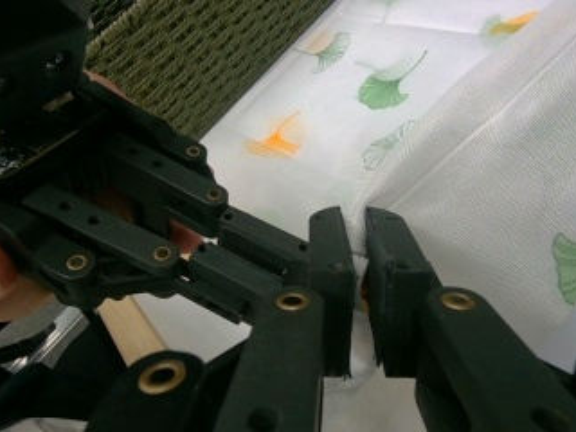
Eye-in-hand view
- The cloth at column 522, row 170 or pixel column 429, row 71: which one is nearer the camera?
- the cloth at column 522, row 170
- Pixel column 222, row 150 or pixel column 8, row 42: which one is nearer the camera?
- pixel column 8, row 42
- Pixel column 99, row 393 or pixel column 134, row 89: which one is nearer the camera?
- pixel column 134, row 89
- Pixel column 405, row 278 or pixel column 486, row 38: which one is nearer the camera?
- pixel column 405, row 278
